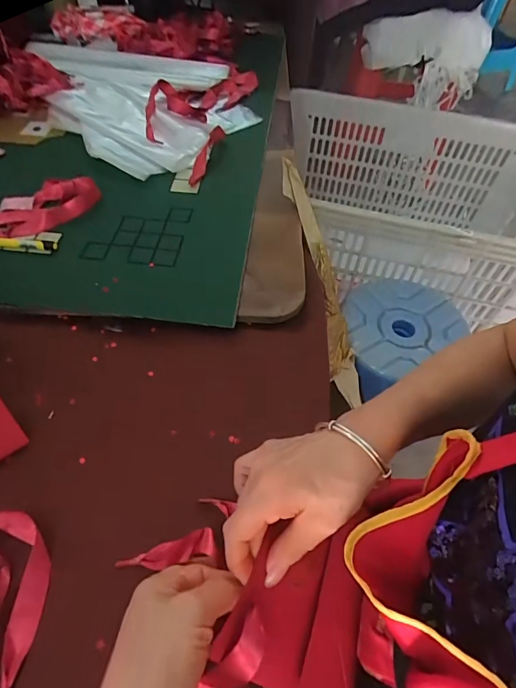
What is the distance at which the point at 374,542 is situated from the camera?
0.25 m

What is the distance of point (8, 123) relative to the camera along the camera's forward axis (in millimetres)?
693

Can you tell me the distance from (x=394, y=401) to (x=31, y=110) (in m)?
0.77

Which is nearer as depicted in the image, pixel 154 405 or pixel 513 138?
pixel 154 405

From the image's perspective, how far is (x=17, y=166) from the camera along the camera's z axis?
613 mm

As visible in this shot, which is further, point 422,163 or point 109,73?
point 422,163

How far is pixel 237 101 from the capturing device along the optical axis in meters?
0.76

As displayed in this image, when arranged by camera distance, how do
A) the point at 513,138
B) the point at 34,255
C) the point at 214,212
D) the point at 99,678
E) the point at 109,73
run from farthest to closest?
the point at 513,138 → the point at 109,73 → the point at 214,212 → the point at 34,255 → the point at 99,678

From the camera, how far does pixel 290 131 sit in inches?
30.95

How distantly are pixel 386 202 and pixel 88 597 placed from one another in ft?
4.19

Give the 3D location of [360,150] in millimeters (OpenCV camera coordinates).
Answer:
(293, -555, 1164)

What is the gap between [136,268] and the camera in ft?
1.60

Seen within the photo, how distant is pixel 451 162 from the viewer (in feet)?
3.66

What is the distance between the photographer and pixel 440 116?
1.04m

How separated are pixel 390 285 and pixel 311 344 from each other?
468 mm

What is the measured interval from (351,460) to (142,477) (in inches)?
7.84

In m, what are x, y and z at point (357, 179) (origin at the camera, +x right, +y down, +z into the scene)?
(0.304, -0.501, 1.238)

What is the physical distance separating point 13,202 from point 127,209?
0.15 meters

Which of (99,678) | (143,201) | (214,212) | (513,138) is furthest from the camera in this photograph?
(513,138)

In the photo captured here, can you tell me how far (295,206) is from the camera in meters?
0.56

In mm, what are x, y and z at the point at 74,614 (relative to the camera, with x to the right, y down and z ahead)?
(-134, 197, 296)

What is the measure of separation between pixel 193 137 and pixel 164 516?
0.56m

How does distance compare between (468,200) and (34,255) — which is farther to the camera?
(468,200)
